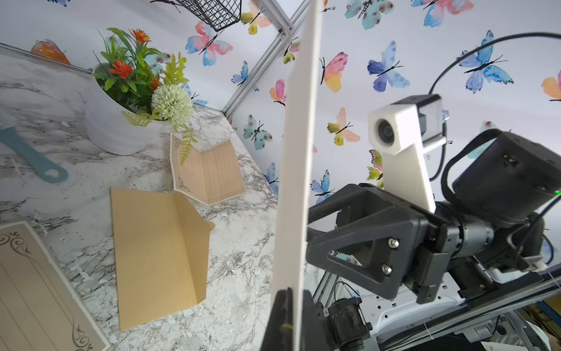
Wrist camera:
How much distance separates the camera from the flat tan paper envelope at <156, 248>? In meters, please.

0.377 meters

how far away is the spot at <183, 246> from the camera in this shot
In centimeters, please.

41.6 centimeters

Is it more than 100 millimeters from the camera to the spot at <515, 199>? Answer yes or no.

yes

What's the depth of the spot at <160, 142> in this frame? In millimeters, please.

541 millimeters

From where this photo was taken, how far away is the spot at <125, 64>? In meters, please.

0.348 meters

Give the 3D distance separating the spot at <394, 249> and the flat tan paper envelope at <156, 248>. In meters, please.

0.390 meters

